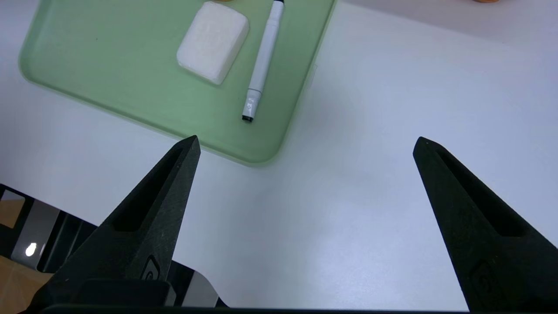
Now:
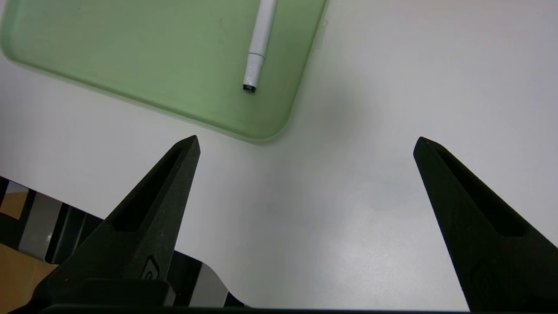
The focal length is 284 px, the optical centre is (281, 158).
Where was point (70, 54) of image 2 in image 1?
[85, 78]
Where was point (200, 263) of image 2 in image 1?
[192, 272]
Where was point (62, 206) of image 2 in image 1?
[60, 214]
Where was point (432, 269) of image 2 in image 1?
[400, 281]
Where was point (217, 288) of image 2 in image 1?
[210, 296]
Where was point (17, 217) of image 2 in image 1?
[11, 225]
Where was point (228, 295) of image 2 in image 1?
[218, 300]
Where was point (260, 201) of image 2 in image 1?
[253, 218]
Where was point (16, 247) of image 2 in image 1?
[9, 256]
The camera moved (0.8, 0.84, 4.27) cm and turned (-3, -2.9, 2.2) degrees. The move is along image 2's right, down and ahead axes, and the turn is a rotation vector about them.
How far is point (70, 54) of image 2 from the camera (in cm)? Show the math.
In image 1: (85, 78)
Lens distortion: small
Corrected for the turn = (85, 78) rotated by (3, 2.9, -2.2) degrees = (100, 72)
Shift in x = 100 - 70 = 30 px
Pixels from centre = 100 - 281 = -181 px
Depth = (focal length × move right - pixels from centre × move ahead) / shift = (284 × 0.8 - (-181) × 4.27) / 30 = (227.2 - (-772.87)) / 30 = 1000.07 / 30 = 33.3 cm
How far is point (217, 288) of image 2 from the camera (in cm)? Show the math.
In image 1: (210, 296)
Lens distortion: small
Corrected for the turn = (210, 296) rotated by (3, 2.9, -2.2) degrees = (231, 279)
Shift in x = 231 - 217 = 14 px
Pixels from centre = 231 - 281 = -50 px
Depth = (focal length × move right - pixels from centre × move ahead) / shift = (284 × 0.8 - (-50) × 4.27) / 14 = (227.2 - (-213.5)) / 14 = 440.7 / 14 = 31.5 cm
